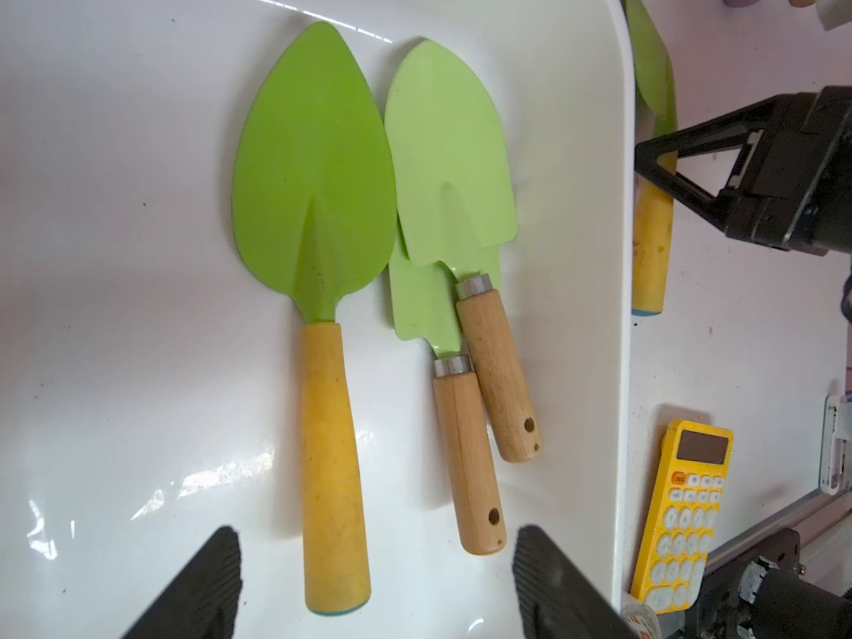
The lateral and vertical move bringing the gripper in line with the shovel at <313, 184> is 0.03 metres left and 0.05 metres up.
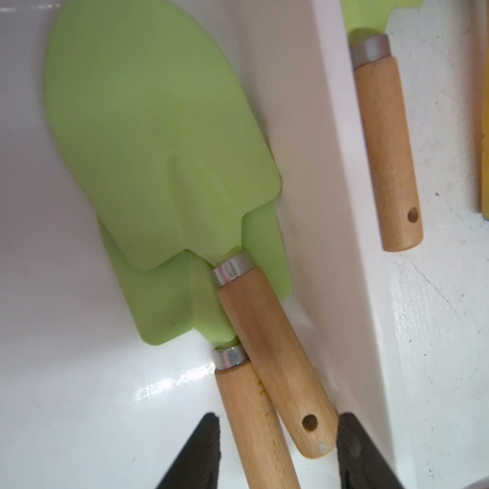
The lateral and vertical move bringing the gripper in line with the shovel at <161, 144> is 0.05 metres left and 0.07 metres up.
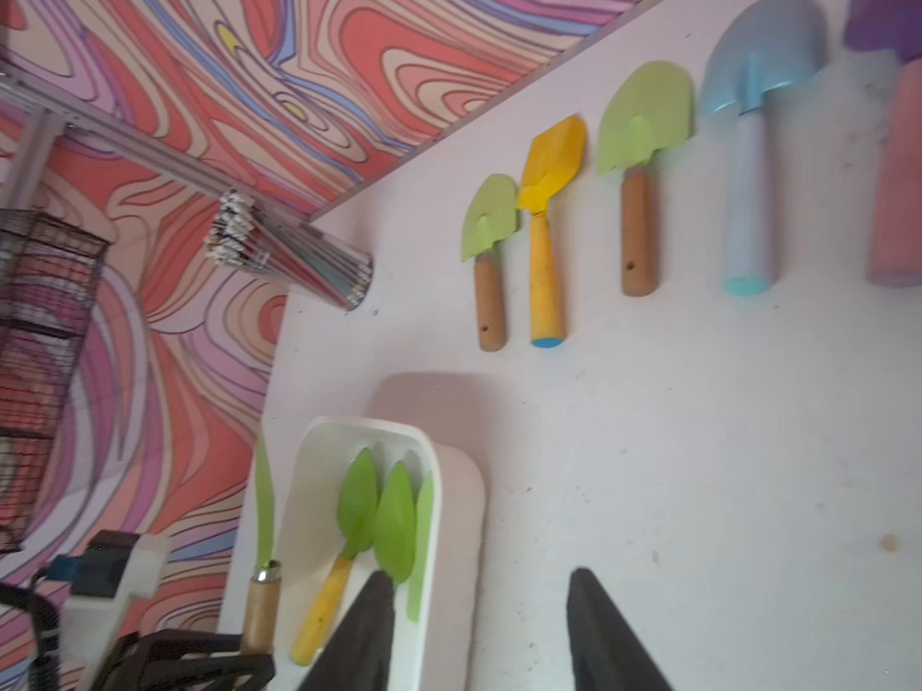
The lateral and vertical move bringing the gripper in line with the green blade at <648, 118> is 0.13 metres right and 0.08 metres up.
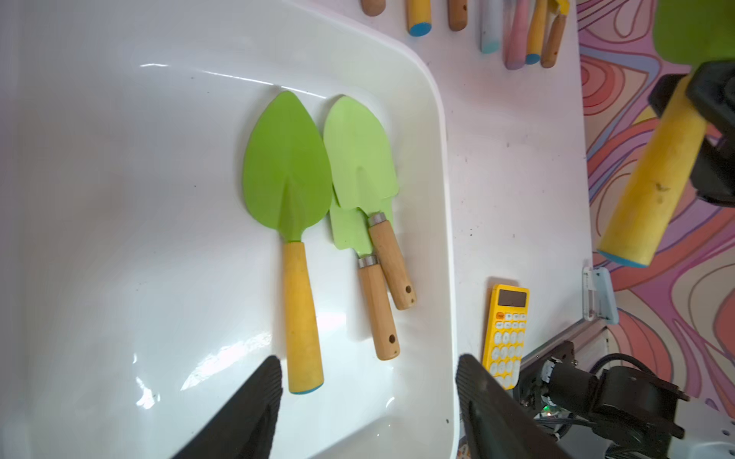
The lateral and vertical move bringing the gripper in line with the shovel at <287, 174> is 0.07 metres left and 0.03 metres up.
